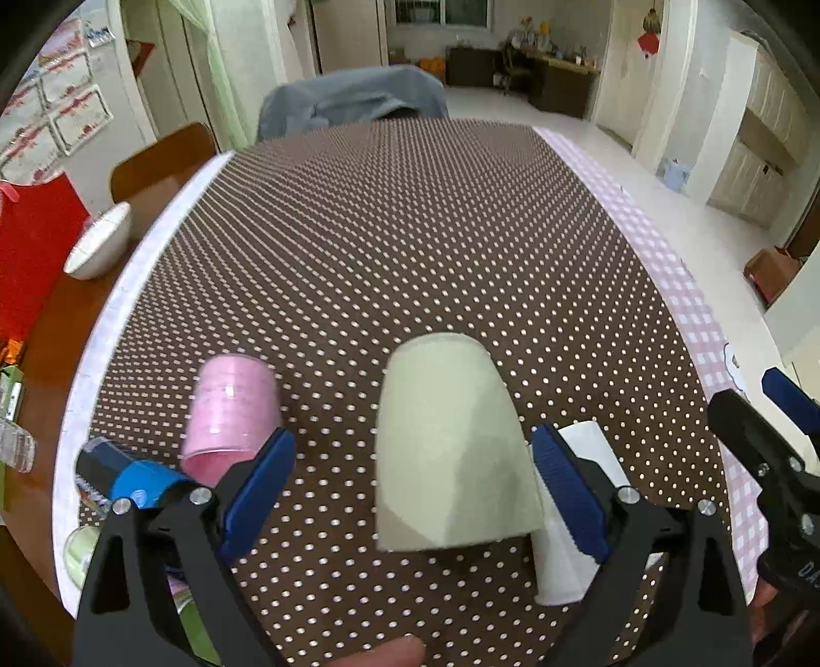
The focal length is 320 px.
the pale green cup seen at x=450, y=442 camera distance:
125 mm
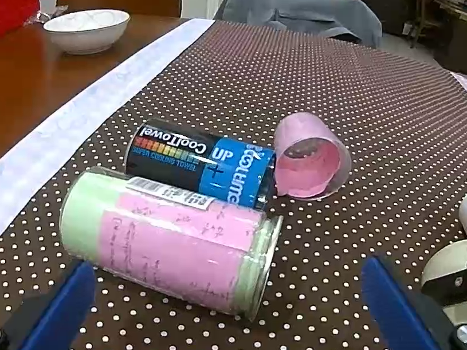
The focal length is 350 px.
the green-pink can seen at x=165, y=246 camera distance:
191 mm
